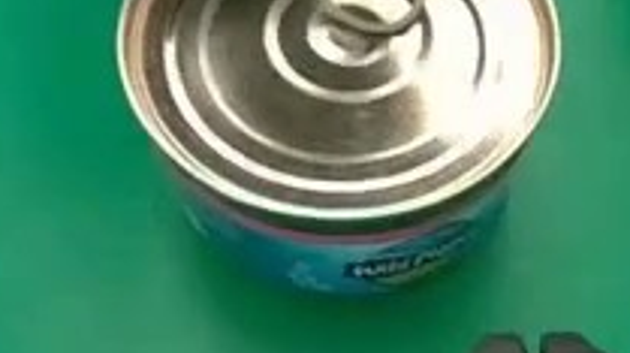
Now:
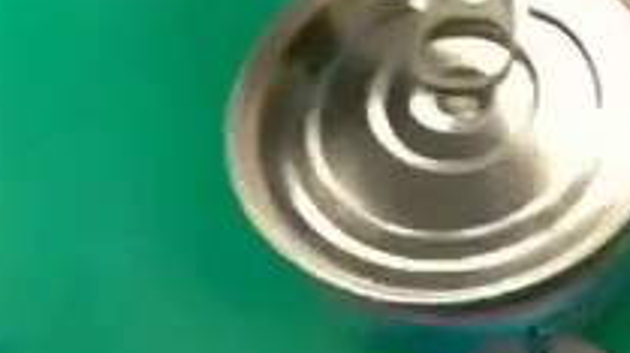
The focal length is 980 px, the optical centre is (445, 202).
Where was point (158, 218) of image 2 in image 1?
[15, 95]
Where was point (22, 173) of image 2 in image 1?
out of view
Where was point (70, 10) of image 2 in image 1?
out of view
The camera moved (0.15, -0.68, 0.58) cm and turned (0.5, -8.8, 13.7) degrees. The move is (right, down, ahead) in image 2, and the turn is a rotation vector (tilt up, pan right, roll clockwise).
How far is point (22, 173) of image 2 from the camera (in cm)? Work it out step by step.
Same point in image 1: out of view, so can't triangulate
Depth by eye ≈ 24.4 cm
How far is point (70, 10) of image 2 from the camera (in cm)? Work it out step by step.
Same point in image 1: out of view, so can't triangulate
Depth by eye ≈ 26.9 cm
